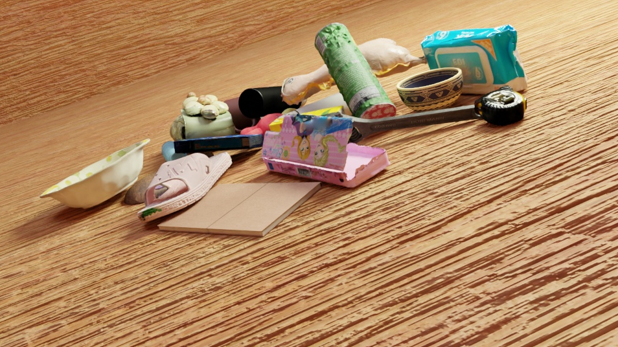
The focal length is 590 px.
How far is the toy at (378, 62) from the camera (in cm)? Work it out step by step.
Endpoints: (281, 92), (409, 50)
Actual size ≈ 26.2 cm
Size in the image = √((409 − 281)² + (92 − 50)²) = 135 px
Depth = focal length × actual size / size in the image = 590 × 26.2 / 135 = 114.5 cm
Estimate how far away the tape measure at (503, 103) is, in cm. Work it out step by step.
Endpoints: (474, 105), (526, 105)
Actual size ≈ 7.8 cm
Size in the image = 526 − 474 = 52 px
Depth = focal length × actual size / size in the image = 590 × 7.8 / 52 = 88.5 cm
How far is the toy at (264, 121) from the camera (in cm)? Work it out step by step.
Endpoints: (246, 135), (293, 108)
Actual size ≈ 10.8 cm
Size in the image = √((293 − 246)² + (135 − 108)²) = 54 px
Depth = focal length × actual size / size in the image = 590 × 10.8 / 54 = 118.0 cm
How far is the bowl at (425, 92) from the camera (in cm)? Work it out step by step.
Endpoints: (398, 93), (462, 81)
Actual size ≈ 11.4 cm
Size in the image = √((462 − 398)² + (93 − 81)²) = 65 px
Depth = focal length × actual size / size in the image = 590 × 11.4 / 65 = 103.5 cm
